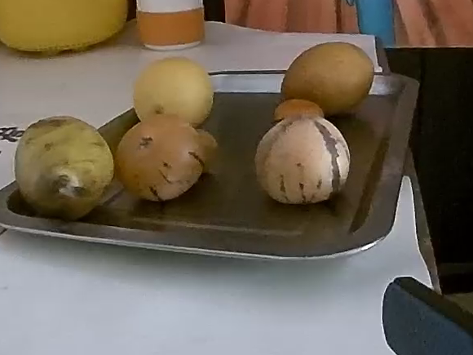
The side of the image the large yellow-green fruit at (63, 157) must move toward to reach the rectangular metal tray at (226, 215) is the right.
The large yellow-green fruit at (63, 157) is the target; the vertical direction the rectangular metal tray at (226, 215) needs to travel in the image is up.
